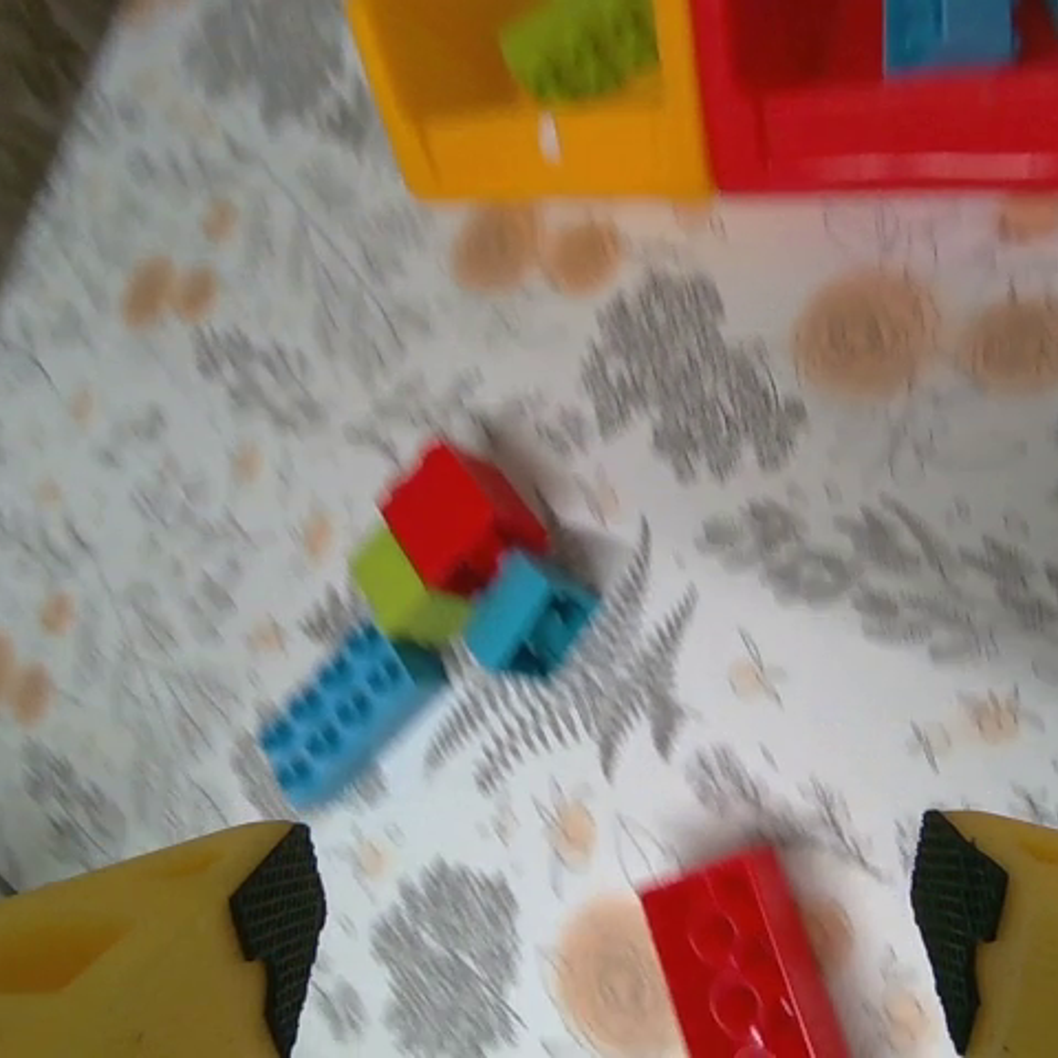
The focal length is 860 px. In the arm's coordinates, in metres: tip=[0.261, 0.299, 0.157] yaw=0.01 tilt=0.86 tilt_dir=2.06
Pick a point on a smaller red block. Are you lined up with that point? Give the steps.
Smaller red block: pixel (748, 992)
Where the gripper would land if it went straight down: (883, 815)
Error right in the picture ≈ -0.031 m
Error up in the picture ≈ -0.039 m
Picture right, in the arm's axes = (cos(yaw), sin(yaw)) = (cos(0.01), sin(0.01)) = (1.000, 0.010)
Picture up, in the arm's axes = (-sin(yaw), cos(yaw)) = (-0.010, 1.000)
Move = error right * picture right + error up * picture up = -0.031 * (1.000, 0.010) + (-0.039) * (-0.010, 1.000) = (-0.031, -0.039) m
Target = tip + move = (0.261, 0.299) + (-0.031, -0.039) = (0.230, 0.260) m
Length of the move = sqrt((-0.031)^2 + (-0.039)^2) = 0.050 m
Lined up (within 0.02 m)? 0.050 >= 0.02, so no
